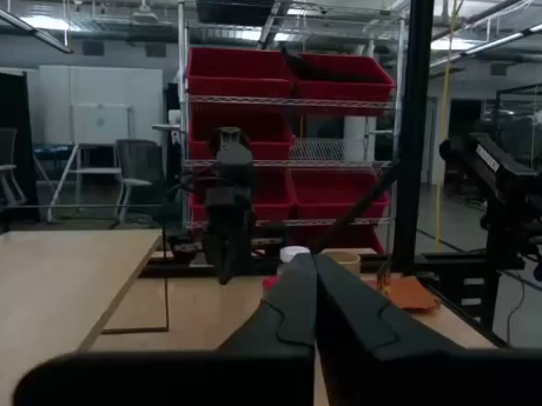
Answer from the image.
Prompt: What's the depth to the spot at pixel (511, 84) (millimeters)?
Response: Approximately 4677 millimeters

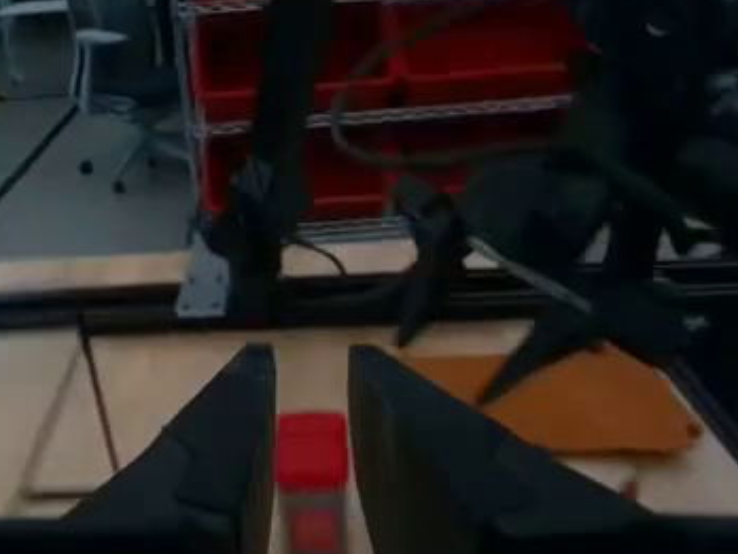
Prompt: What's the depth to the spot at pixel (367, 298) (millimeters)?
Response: Approximately 690 millimeters

